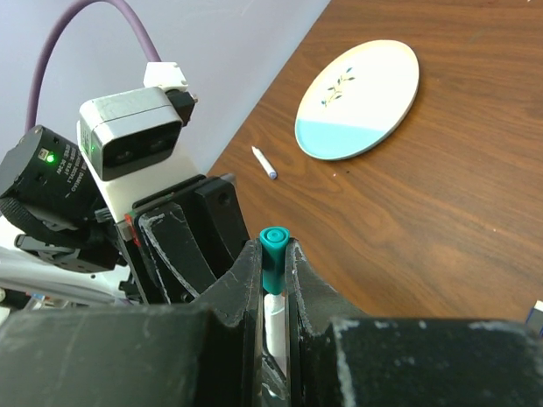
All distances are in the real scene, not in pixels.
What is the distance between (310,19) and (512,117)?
49.1cm

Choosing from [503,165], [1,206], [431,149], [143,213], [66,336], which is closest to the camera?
[66,336]

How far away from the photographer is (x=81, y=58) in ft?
1.90

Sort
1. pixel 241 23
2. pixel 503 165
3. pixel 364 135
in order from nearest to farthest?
pixel 503 165 < pixel 364 135 < pixel 241 23

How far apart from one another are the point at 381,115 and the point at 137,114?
0.38 meters

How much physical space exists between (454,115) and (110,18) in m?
0.55

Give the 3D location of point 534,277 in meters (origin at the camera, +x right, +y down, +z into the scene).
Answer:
(0.226, 0.063, 0.287)

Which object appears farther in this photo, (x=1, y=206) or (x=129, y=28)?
(x=129, y=28)

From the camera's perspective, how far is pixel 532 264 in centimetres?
29.2

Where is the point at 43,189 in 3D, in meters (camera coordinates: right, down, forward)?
(-0.148, -0.009, 0.224)

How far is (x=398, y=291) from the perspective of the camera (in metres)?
0.36

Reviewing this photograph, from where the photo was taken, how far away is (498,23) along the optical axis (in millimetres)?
412

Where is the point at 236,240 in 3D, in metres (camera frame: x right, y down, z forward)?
(-0.021, 0.022, 0.205)

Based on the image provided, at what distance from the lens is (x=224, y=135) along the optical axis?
0.76 m

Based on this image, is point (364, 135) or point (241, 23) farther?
point (241, 23)

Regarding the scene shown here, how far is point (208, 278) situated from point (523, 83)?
0.39m

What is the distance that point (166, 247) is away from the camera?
18.3 centimetres

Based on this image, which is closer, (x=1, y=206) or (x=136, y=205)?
(x=136, y=205)

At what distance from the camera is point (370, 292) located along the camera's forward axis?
383mm

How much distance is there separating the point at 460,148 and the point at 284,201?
0.26 m

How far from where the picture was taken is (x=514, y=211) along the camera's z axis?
0.32m

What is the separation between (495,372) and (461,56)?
1.635 feet

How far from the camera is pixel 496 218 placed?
0.33 meters
